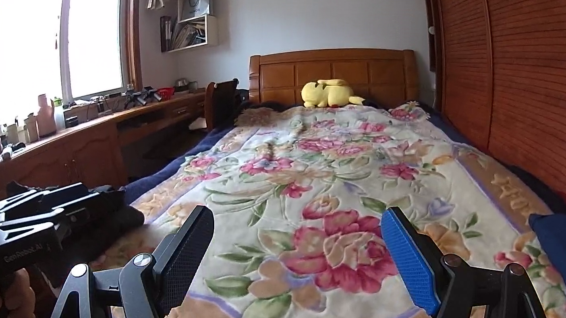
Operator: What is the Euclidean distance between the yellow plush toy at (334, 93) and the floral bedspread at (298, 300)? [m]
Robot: Roughly 1.476 m.
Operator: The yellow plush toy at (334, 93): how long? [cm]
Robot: Roughly 36.0 cm.
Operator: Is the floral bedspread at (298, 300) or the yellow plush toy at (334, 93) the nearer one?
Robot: The floral bedspread.
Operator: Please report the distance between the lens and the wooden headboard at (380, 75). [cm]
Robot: Roughly 181.1 cm.
